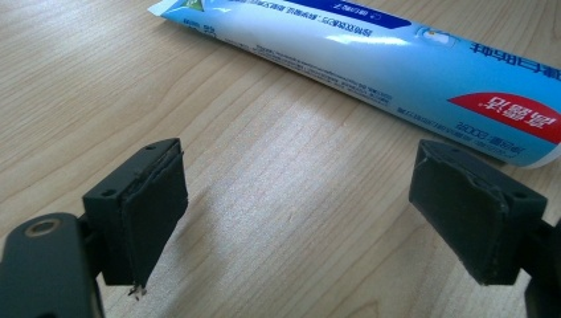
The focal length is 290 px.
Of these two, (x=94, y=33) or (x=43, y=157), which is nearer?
(x=43, y=157)

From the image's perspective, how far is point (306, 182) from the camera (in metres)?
0.122

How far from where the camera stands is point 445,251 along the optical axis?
11.1 cm

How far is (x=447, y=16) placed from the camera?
16.8 cm

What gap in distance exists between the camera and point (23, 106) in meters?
0.133

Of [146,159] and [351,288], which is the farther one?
[351,288]

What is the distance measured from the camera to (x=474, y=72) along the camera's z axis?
105mm

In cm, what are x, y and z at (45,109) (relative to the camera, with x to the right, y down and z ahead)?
(-11.0, -2.3, 13.3)

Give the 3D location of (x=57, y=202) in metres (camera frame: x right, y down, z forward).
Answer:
(-0.090, 0.017, 0.115)

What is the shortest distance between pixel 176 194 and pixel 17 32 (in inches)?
5.82

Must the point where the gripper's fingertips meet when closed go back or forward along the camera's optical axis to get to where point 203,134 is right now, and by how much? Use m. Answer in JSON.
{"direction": "forward", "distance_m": 0.018}

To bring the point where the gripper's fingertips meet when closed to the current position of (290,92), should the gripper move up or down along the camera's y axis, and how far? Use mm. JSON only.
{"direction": "up", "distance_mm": 35}

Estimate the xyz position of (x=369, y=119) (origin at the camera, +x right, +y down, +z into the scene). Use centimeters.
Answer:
(4.2, -1.9, 13.6)

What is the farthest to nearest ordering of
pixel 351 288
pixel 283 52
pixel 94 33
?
pixel 94 33, pixel 283 52, pixel 351 288

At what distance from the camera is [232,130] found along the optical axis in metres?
0.131

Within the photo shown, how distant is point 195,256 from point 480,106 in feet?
0.395

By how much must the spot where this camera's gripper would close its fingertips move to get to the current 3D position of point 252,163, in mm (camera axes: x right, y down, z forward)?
(-22, 0, 13)

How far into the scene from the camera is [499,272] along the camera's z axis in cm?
6.9

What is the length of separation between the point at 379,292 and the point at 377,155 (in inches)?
2.20

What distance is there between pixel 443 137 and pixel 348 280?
7.8cm

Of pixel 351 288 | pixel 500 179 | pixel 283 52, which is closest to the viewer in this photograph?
pixel 500 179

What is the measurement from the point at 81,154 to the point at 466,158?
0.146 meters

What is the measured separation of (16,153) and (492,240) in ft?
0.574

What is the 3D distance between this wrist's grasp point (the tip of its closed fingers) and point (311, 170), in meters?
0.013

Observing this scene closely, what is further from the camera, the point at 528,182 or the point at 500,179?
the point at 528,182

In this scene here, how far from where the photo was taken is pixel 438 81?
0.358 ft

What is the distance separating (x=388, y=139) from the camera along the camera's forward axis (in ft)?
0.432
